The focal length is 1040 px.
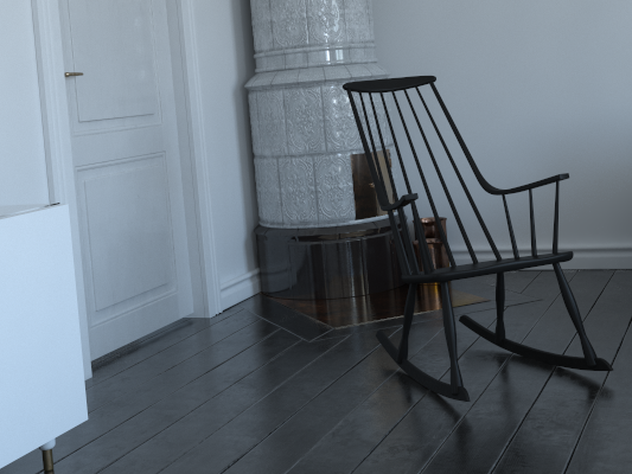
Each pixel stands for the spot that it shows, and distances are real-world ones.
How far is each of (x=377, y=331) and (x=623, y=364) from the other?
1.05 metres

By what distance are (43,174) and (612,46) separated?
2.77 metres

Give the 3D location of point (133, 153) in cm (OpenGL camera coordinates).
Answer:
(-77, 35, -435)

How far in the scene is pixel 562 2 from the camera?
4.99 m

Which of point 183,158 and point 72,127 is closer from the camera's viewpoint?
point 72,127

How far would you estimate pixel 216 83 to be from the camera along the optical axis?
4924mm

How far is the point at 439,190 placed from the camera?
5.38m

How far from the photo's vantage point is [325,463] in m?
2.87

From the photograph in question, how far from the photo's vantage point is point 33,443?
9.14 ft

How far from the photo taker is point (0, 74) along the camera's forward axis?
3487 millimetres

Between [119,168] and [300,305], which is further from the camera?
[300,305]

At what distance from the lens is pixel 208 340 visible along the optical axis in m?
4.34

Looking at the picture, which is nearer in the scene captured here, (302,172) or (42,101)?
(42,101)

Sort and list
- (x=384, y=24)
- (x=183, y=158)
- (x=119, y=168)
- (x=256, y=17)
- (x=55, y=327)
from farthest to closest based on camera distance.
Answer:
(x=384, y=24), (x=256, y=17), (x=183, y=158), (x=119, y=168), (x=55, y=327)

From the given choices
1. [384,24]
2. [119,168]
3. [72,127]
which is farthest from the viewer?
[384,24]

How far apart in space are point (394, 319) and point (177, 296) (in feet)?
3.17

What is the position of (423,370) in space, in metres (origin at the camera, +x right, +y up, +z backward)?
(0.37, -0.45, -3.66)

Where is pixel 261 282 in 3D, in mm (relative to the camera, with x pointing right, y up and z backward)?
(-271, -221, -5230)

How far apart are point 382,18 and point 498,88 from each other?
704mm

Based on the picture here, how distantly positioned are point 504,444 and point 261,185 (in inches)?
97.5

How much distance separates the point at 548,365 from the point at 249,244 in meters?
2.00

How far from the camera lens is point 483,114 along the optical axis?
523 centimetres

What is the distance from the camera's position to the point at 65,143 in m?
3.78
